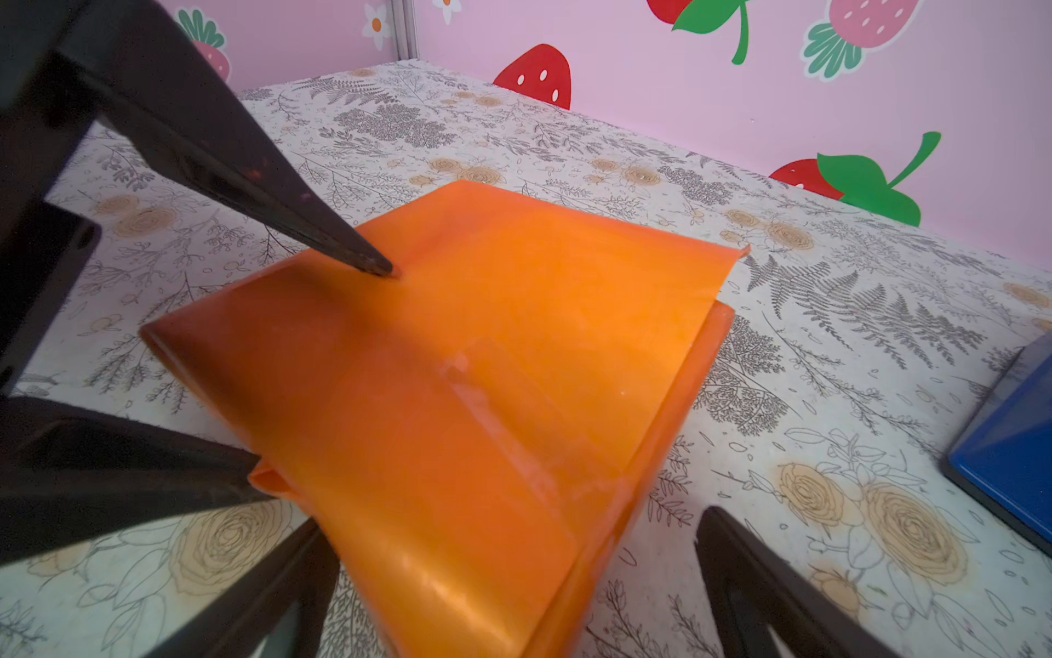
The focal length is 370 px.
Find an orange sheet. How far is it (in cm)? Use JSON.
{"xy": [462, 405], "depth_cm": 9.9}
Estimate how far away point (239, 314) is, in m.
0.117
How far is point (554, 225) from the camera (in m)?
0.142
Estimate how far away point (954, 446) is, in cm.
18.5
